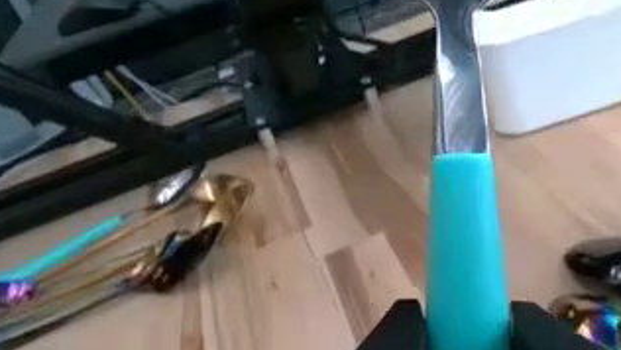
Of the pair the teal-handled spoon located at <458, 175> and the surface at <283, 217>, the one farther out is the surface at <283, 217>.
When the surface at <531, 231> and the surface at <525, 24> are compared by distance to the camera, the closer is the surface at <531, 231>.
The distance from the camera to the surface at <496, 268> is 9.2 centimetres.
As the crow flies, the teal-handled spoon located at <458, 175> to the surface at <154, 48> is 93.6 centimetres.
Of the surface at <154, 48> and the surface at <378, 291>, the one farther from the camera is the surface at <154, 48>.
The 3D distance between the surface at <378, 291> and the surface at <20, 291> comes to 28.5 centimetres.
